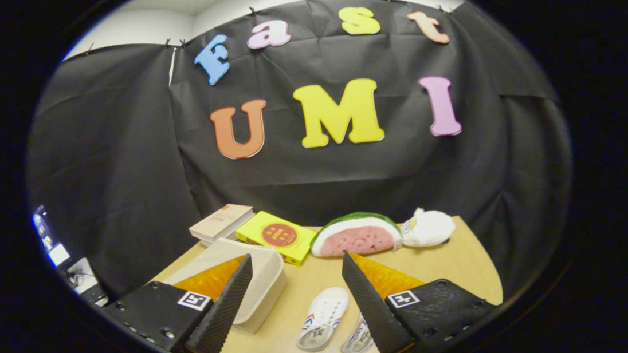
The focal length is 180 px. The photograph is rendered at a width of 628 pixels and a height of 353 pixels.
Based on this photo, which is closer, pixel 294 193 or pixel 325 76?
pixel 325 76

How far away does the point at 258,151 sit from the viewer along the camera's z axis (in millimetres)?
830

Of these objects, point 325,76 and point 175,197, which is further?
point 175,197

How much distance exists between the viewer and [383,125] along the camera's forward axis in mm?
685

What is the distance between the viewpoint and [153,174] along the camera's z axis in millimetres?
735

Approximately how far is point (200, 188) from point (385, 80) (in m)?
1.173

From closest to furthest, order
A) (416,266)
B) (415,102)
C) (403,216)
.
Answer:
(416,266) < (415,102) < (403,216)

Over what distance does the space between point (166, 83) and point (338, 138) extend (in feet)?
3.833

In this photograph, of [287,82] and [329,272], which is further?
[287,82]

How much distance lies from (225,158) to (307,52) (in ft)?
2.393

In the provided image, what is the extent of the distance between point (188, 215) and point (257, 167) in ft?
2.058

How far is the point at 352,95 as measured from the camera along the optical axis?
67.6cm

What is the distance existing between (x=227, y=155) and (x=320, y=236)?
0.650 m

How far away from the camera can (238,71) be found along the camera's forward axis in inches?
29.08

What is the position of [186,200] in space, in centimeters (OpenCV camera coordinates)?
(-79.4, 17.6, 94.8)

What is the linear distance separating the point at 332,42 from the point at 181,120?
95.7cm

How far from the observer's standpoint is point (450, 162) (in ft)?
2.136

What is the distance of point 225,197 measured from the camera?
93.4cm

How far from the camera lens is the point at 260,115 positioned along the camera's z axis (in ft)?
2.567

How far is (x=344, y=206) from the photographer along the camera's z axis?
2.652 ft

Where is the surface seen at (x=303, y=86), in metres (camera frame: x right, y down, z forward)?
(-0.039, -0.446, 0.705)

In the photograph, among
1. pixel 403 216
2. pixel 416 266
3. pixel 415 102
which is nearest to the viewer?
pixel 416 266

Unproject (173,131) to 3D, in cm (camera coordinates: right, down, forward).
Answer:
(-86.0, -32.4, 86.5)
